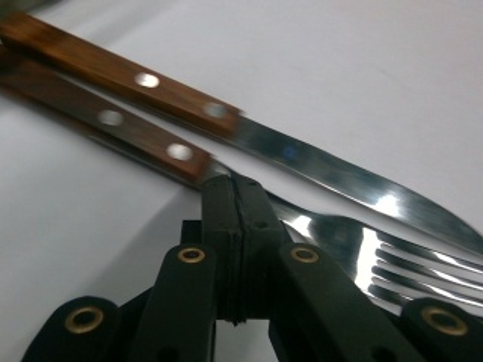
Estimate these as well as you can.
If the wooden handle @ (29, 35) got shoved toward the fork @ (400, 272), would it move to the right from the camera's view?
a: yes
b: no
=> a
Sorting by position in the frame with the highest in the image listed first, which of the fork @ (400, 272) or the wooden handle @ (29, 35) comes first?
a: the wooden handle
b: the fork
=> a
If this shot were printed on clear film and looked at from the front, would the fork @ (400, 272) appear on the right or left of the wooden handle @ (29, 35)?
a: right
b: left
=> a
